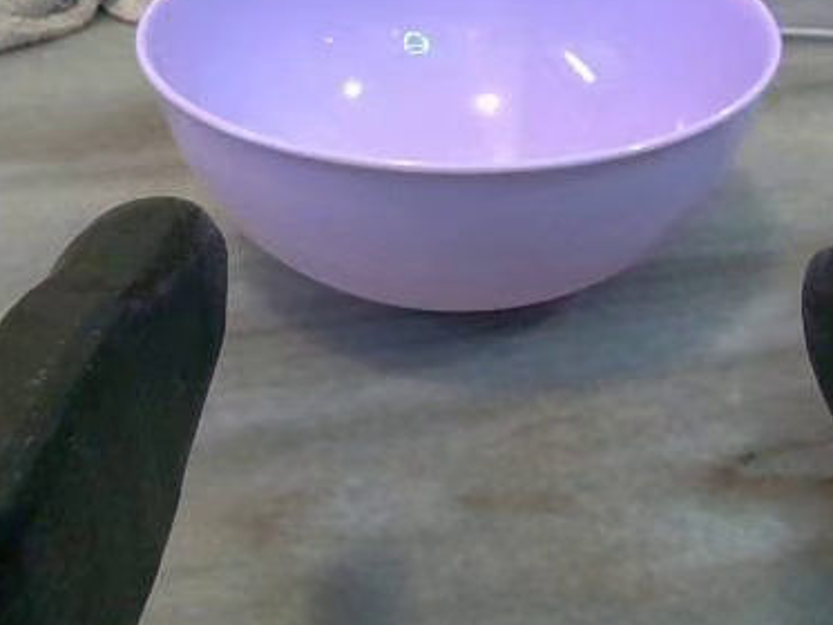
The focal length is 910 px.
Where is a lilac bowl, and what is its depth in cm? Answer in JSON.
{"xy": [461, 101], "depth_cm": 24.7}
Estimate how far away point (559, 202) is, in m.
0.155
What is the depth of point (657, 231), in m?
0.183
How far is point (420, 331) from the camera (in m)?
0.203
